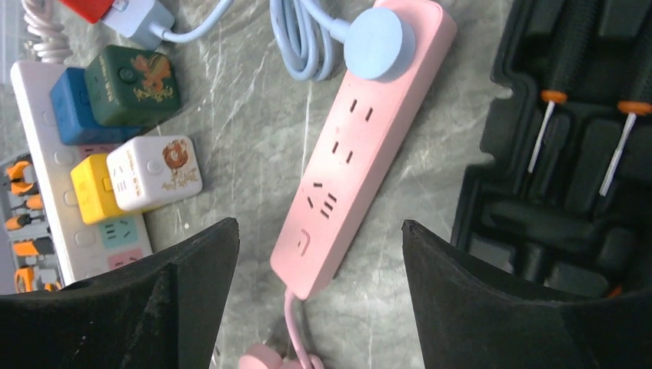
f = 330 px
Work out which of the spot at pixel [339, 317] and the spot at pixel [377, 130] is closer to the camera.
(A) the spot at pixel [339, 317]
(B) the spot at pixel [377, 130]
B
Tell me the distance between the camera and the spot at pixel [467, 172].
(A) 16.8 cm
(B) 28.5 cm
A
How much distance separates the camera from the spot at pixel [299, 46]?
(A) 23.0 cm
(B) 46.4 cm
A
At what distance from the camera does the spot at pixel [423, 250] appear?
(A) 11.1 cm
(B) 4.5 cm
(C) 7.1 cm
A
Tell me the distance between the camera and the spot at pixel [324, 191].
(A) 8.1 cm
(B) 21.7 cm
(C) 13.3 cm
B
